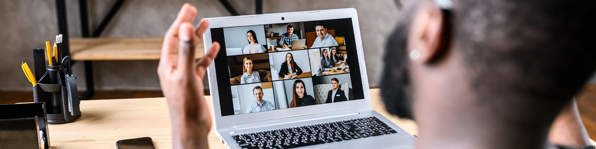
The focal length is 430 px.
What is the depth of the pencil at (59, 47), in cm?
92.5
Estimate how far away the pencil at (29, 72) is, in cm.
90.9
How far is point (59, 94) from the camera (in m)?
0.903
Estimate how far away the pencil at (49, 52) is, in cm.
89.7
